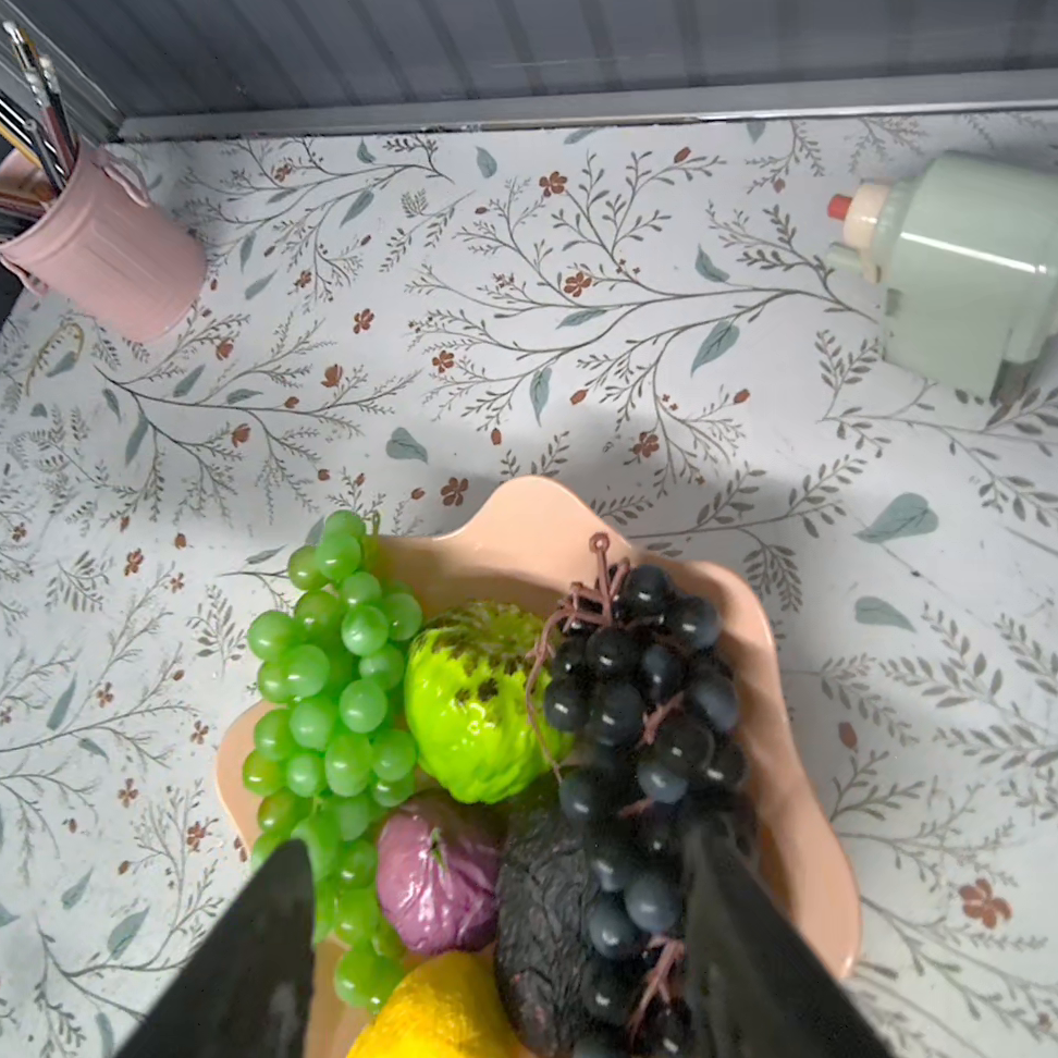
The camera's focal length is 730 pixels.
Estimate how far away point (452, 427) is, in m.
0.423
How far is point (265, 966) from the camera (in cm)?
7.6
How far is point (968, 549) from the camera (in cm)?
29.9
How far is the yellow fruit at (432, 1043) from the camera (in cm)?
25.7
